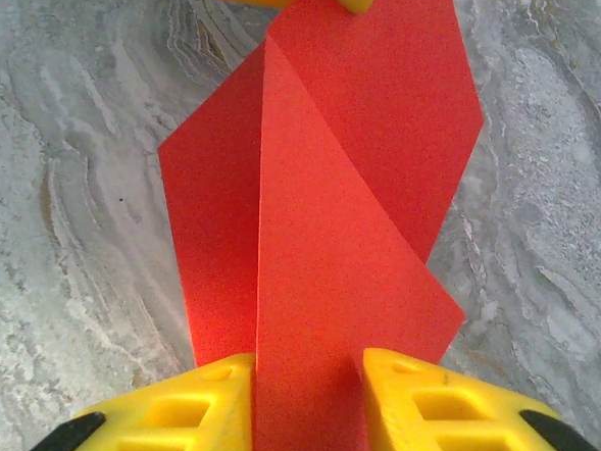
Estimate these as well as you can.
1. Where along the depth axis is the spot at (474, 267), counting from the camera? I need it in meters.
0.150
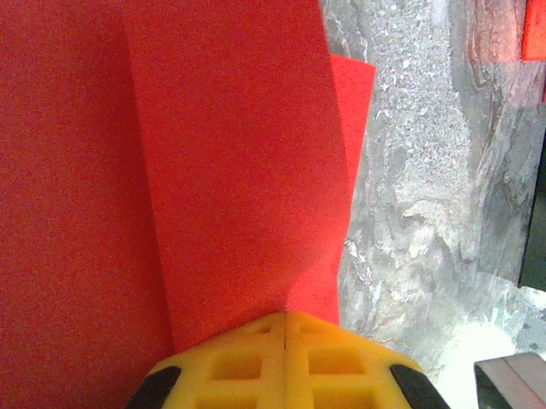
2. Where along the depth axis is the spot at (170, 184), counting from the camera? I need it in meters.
0.062
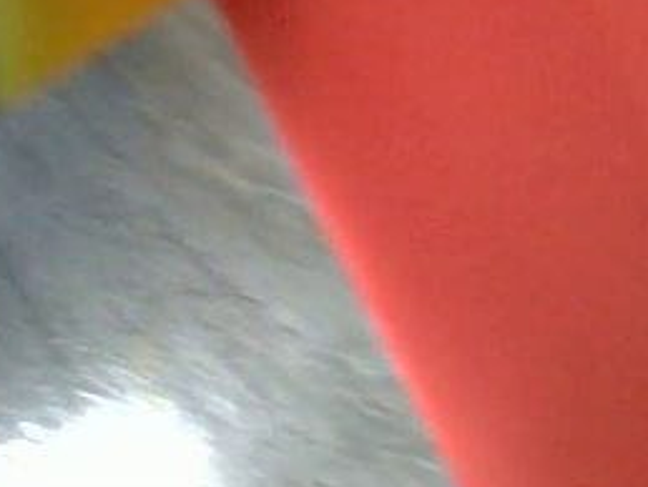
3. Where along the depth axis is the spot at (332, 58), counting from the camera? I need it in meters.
0.105
